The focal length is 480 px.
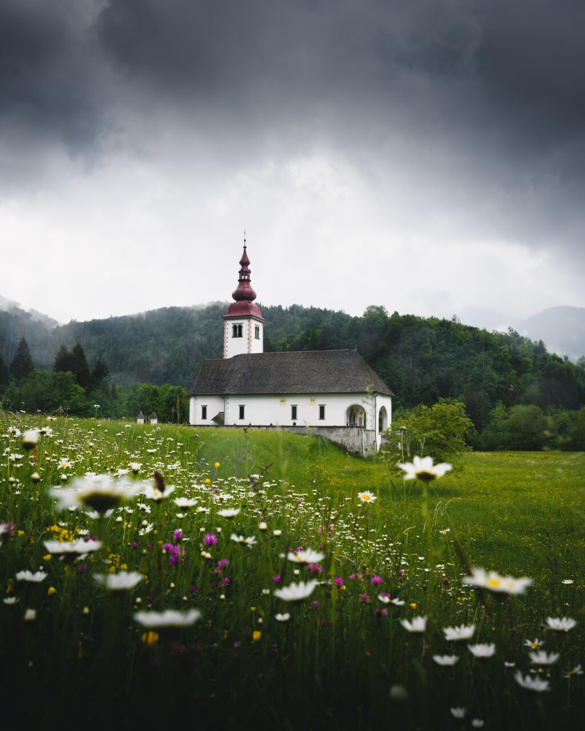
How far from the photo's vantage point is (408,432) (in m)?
17.0

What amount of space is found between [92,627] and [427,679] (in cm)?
168

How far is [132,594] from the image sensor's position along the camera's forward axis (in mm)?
2568

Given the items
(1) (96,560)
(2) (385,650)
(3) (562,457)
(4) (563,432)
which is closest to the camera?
(2) (385,650)

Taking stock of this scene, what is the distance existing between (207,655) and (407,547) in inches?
157

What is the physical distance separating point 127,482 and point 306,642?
254cm

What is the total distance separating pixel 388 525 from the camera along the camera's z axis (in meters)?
7.77

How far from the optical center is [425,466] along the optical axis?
1739 mm

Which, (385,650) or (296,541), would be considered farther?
(296,541)

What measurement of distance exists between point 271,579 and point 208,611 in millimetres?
415

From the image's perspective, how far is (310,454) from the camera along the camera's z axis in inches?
925

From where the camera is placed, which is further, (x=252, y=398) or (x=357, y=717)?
(x=252, y=398)

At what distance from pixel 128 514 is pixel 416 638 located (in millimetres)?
2515

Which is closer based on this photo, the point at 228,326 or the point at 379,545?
the point at 379,545

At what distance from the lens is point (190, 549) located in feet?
11.5

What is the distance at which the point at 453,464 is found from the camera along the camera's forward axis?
17891mm

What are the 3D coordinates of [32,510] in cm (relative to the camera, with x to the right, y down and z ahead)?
(-193, 108, 355)

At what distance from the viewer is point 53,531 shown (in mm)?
3184

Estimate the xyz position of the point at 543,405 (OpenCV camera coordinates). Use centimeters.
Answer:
(2675, 429, 5106)

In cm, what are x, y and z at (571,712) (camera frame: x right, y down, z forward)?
(125, 156, 215)

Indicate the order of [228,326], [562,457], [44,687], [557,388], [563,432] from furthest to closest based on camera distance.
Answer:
[557,388]
[228,326]
[563,432]
[562,457]
[44,687]

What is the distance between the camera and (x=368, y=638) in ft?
8.34

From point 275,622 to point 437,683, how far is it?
0.85m
